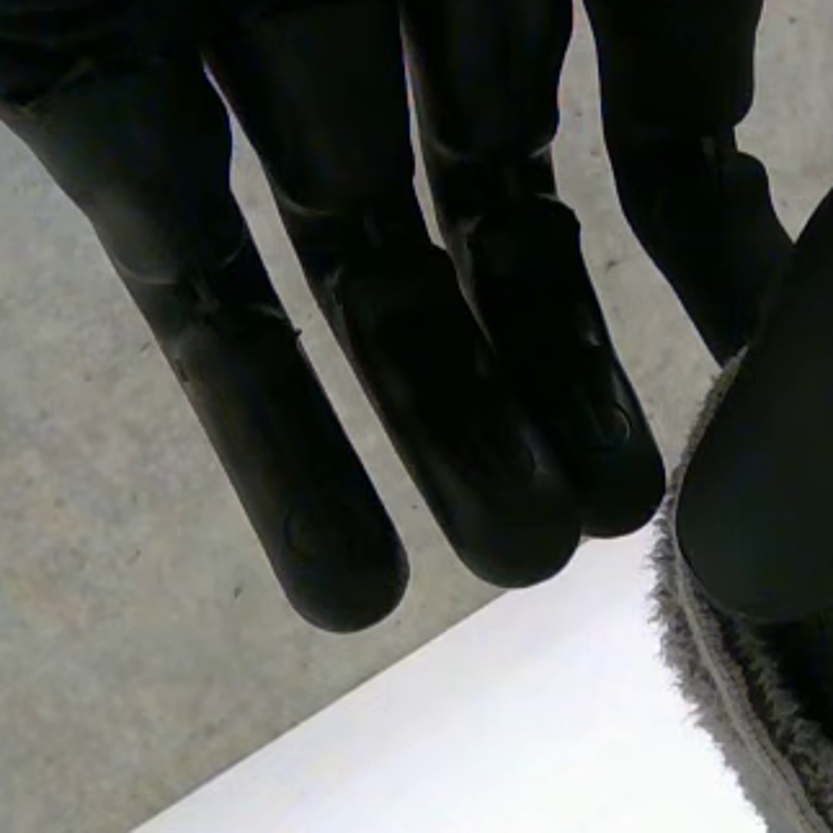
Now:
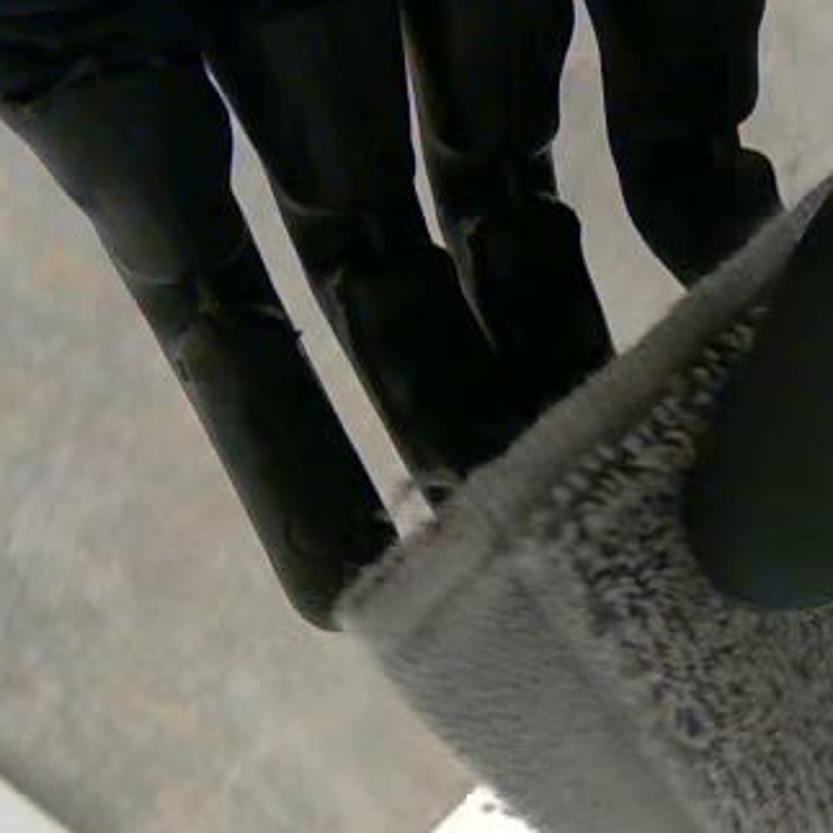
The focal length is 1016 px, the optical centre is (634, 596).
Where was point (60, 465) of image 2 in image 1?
out of view
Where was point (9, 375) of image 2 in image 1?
out of view
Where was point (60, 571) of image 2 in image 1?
out of view
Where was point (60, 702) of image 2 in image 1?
out of view
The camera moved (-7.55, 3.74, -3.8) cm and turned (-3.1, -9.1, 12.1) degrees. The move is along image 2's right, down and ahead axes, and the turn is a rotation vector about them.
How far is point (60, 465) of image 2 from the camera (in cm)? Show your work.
Match in image 1: out of view, so can't triangulate
Depth ~ 65.5 cm
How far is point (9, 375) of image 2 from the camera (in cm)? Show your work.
Match in image 1: out of view, so can't triangulate
Depth ~ 64.0 cm
